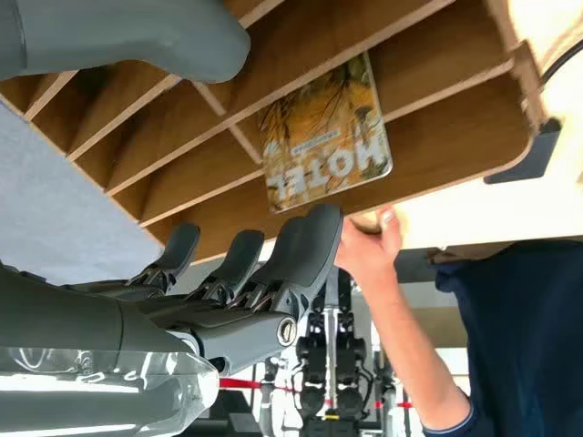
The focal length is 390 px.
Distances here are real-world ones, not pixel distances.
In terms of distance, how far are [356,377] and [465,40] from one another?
1.208 meters

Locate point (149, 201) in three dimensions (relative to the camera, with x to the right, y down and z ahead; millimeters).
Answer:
(-81, -10, 224)

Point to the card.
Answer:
(325,137)

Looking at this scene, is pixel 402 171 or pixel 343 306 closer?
pixel 402 171

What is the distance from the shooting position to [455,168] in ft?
0.458

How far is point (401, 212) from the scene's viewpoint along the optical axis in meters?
0.421

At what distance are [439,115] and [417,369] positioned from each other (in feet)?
1.374

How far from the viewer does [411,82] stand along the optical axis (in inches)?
5.38

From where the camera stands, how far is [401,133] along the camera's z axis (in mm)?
163

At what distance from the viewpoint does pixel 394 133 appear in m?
0.165

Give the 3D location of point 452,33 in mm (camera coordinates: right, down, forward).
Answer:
(55, -64, 135)

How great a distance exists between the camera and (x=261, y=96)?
14.5cm

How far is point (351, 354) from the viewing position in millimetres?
1240

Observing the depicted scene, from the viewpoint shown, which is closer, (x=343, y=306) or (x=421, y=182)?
(x=421, y=182)

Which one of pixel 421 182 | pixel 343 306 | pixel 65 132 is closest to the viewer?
pixel 421 182

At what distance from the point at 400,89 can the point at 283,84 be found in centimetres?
4.1

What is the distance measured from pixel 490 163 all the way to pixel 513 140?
1.0cm

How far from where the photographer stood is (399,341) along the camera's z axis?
0.482 meters
